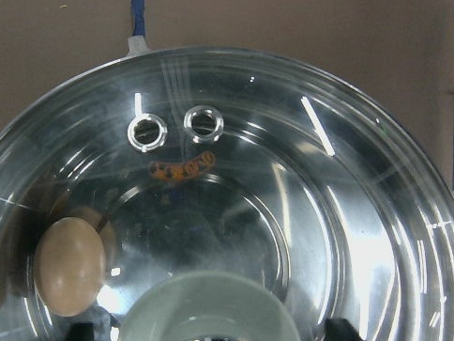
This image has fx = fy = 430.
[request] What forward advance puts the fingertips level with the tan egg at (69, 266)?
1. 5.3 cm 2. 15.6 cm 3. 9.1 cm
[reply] 3. 9.1 cm
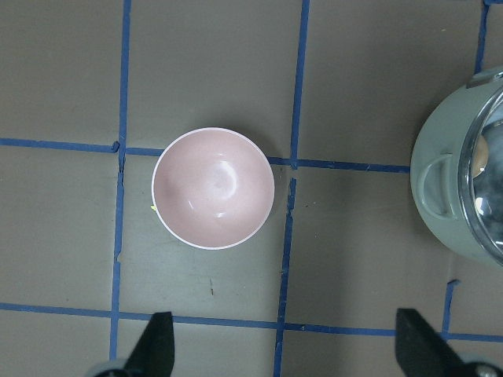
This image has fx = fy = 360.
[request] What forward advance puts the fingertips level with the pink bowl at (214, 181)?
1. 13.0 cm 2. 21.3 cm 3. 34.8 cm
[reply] 3. 34.8 cm
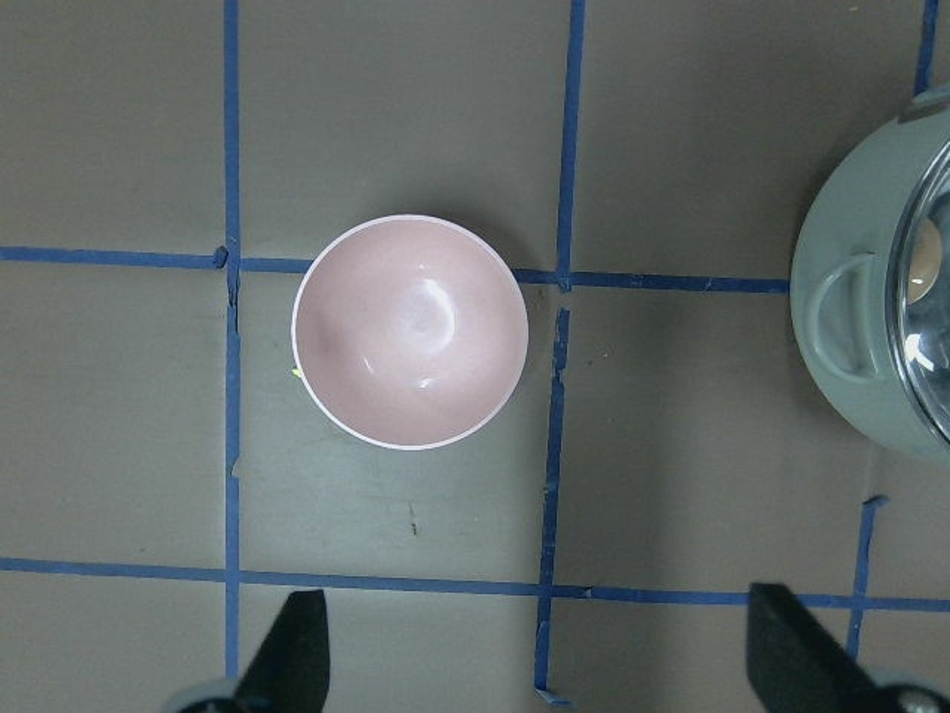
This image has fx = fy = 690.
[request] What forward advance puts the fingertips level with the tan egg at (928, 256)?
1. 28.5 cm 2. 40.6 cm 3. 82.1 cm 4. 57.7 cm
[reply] 1. 28.5 cm
